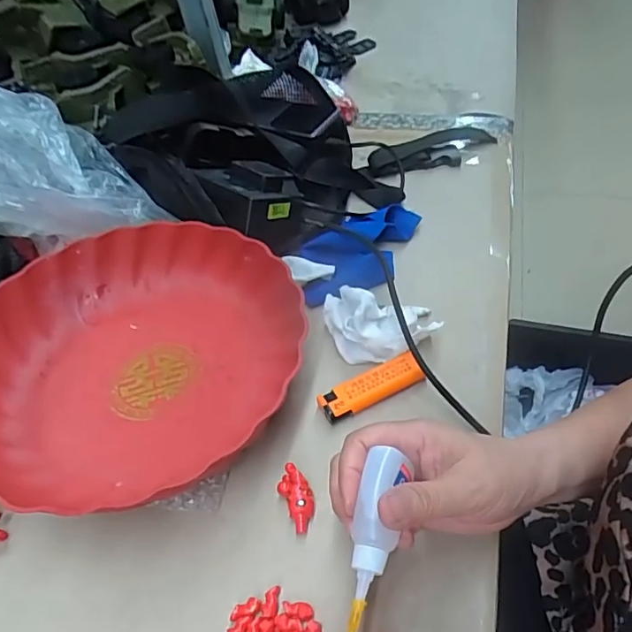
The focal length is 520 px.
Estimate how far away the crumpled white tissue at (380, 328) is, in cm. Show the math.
Endpoints: (327, 295), (439, 329)
Real span ≈ 9.0 cm
Apparent span = √((439 - 327)² + (329 - 295)²) = 117 px
Depth = focal length · real span / apparent span = 520 · 9.0 / 117 = 40.0 cm
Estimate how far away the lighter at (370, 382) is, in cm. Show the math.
Endpoints: (321, 411), (418, 364)
Real span ≈ 7.8 cm
Apparent span = √((418 - 321)² + (411 - 364)²) = 108 px
Depth = focal length · real span / apparent span = 520 · 7.8 / 108 = 37.6 cm
